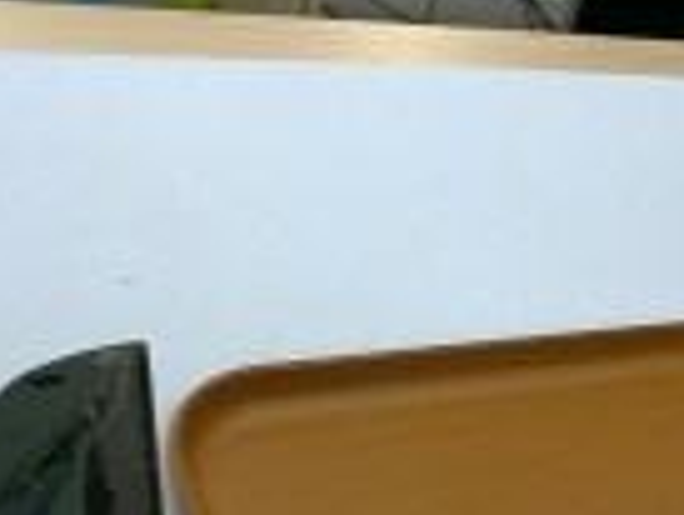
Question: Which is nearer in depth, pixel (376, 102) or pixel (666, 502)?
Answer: pixel (666, 502)

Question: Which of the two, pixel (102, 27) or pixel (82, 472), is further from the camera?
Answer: pixel (102, 27)

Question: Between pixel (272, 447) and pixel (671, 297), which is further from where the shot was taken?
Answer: pixel (671, 297)

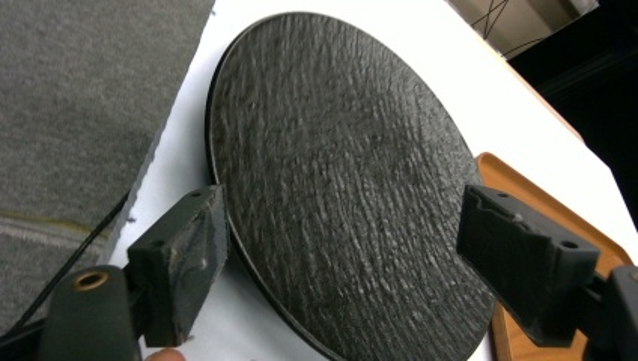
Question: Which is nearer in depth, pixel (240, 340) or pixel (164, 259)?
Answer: pixel (164, 259)

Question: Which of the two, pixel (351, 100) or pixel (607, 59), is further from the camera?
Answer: pixel (607, 59)

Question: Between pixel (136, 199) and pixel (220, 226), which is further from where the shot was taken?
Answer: pixel (136, 199)

